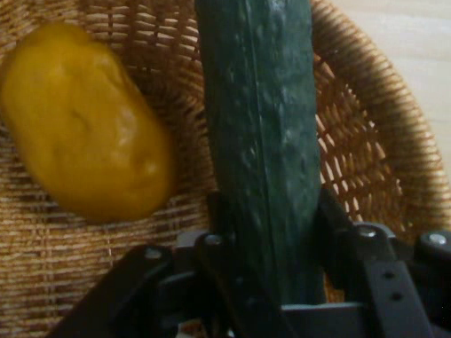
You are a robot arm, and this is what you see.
The longest visible dimension of the yellow-orange potato is 8.7 centimeters.
Measured across, the yellow-orange potato comes to 5.5 centimeters.
